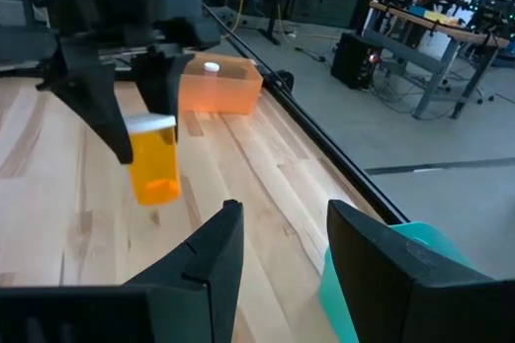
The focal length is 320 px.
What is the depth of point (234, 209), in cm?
9.8
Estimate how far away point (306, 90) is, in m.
3.187
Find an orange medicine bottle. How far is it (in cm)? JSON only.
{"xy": [154, 157], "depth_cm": 25.6}
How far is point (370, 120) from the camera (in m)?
2.869
